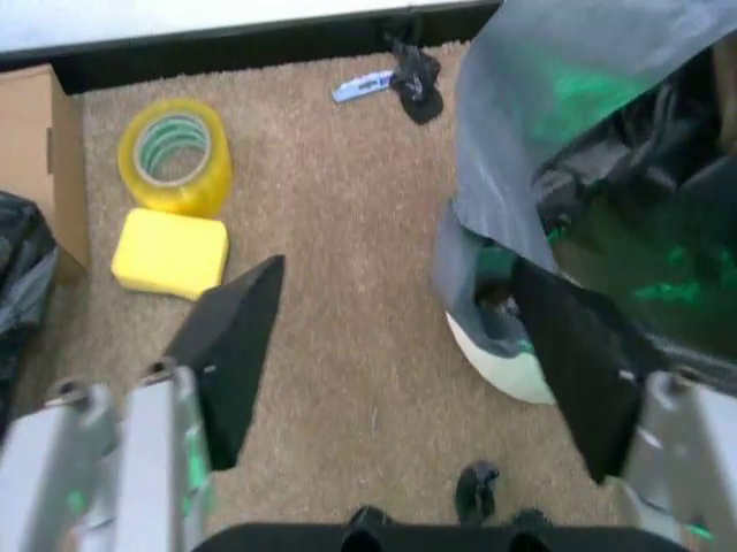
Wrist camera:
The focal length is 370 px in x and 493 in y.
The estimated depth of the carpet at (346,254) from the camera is 18.1 inches.
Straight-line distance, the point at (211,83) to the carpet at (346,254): 11.0 inches.
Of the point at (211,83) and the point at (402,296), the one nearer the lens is the point at (402,296).
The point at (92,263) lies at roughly 16.8 inches from the camera.
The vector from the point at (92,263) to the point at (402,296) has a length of 14.2 inches.
